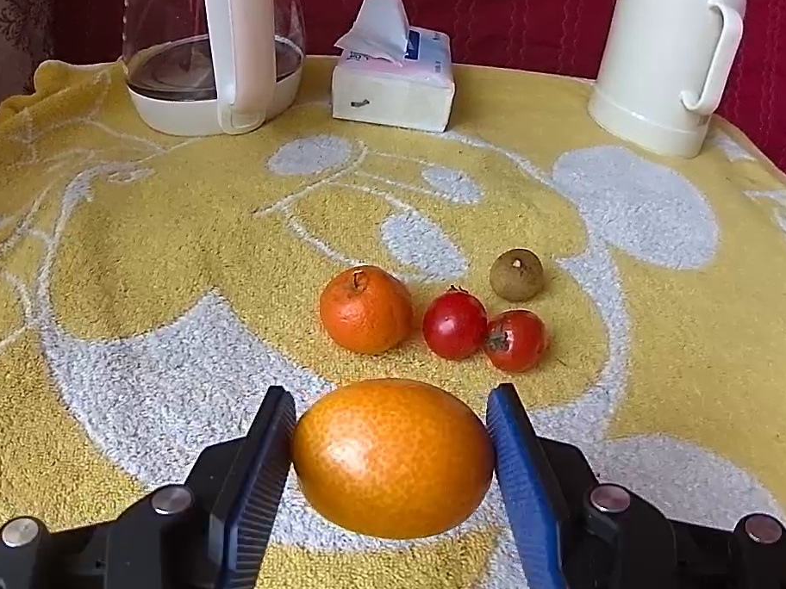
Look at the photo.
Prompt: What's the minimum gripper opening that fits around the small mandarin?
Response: Around 4.0 centimeters across.

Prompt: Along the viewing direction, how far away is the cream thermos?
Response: 37.1 centimeters.

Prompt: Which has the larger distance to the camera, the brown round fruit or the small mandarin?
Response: The brown round fruit is further.

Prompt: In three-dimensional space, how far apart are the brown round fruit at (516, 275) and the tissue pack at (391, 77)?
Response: I'd say 20.3 centimeters.

